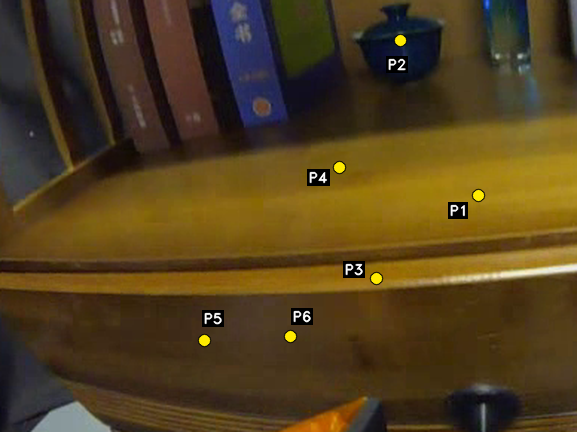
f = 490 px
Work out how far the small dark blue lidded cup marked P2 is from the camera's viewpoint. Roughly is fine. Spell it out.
thirty-five centimetres
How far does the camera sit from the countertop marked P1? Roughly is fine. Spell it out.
sixteen centimetres
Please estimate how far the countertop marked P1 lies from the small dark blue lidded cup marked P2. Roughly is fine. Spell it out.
twenty-four centimetres
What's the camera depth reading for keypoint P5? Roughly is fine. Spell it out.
eighteen centimetres
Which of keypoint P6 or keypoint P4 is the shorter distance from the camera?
keypoint P6
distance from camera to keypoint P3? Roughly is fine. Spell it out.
fourteen centimetres
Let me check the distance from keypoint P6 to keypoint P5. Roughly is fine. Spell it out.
four centimetres
